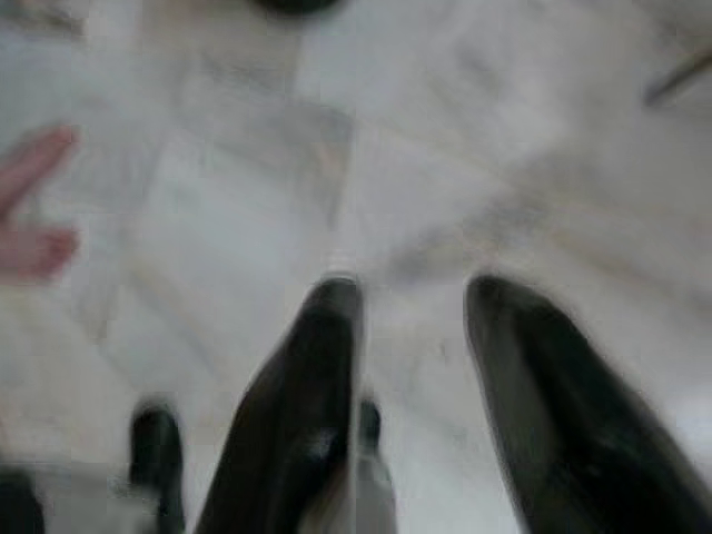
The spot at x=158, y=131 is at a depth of 0.820 metres.
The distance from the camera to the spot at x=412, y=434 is 0.633 metres.
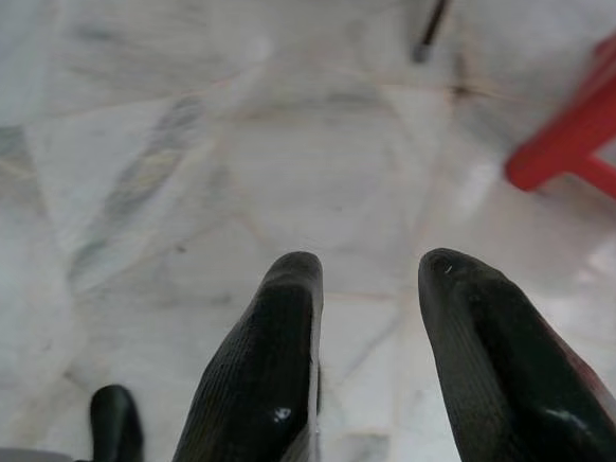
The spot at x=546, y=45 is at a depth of 0.847 metres.
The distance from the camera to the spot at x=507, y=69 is 0.840 metres.
